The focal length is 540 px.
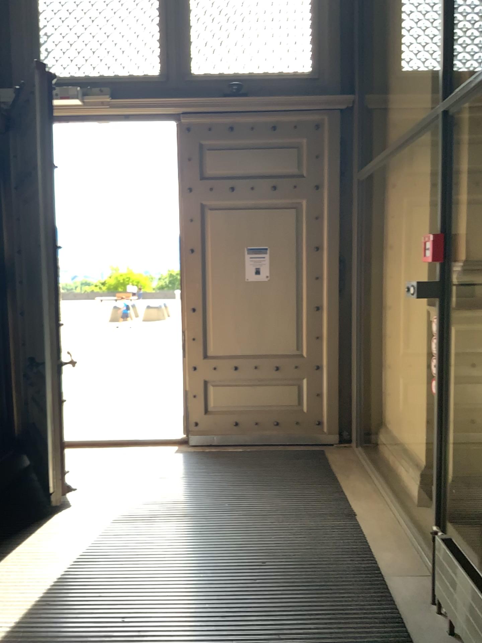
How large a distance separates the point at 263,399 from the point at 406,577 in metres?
2.28

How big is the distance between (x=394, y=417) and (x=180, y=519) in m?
1.85

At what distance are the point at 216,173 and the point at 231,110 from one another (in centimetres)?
53

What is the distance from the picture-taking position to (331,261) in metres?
4.64

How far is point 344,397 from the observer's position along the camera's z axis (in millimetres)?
4711

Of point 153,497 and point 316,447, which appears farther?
point 316,447

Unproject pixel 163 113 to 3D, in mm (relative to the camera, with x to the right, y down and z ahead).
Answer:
(-651, -1706, 4566)

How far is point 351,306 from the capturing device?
4637mm

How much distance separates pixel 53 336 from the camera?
11.7 feet

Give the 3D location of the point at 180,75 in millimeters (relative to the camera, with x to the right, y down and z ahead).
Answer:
(-503, -2029, 4574)

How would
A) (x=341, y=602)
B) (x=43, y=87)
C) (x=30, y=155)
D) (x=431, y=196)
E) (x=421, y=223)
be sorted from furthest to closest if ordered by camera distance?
1. (x=30, y=155)
2. (x=421, y=223)
3. (x=43, y=87)
4. (x=431, y=196)
5. (x=341, y=602)

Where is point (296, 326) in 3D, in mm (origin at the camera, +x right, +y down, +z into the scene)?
(497, 107, 4766)

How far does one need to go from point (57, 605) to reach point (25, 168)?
10.7 ft

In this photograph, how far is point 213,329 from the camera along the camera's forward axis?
4.78 meters

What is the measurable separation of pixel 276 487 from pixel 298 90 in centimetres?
320

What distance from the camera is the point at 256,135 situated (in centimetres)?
462

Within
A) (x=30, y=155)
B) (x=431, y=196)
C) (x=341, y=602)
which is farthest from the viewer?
(x=30, y=155)

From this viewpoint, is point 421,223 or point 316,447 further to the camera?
point 316,447

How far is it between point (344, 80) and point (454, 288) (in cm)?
229

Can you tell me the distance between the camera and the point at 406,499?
366 centimetres

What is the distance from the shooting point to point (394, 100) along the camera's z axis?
4004 millimetres

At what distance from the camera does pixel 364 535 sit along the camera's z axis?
3.15 metres

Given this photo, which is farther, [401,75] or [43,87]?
[401,75]
